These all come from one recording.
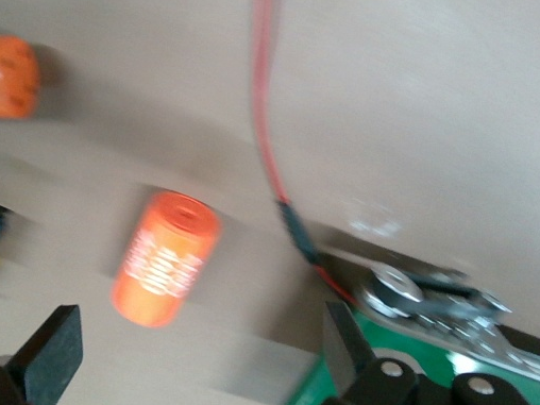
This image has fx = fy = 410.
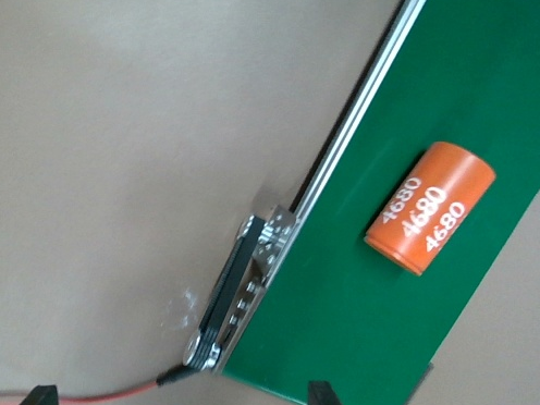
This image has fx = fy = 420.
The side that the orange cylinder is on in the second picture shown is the right.
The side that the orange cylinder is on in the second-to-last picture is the left.
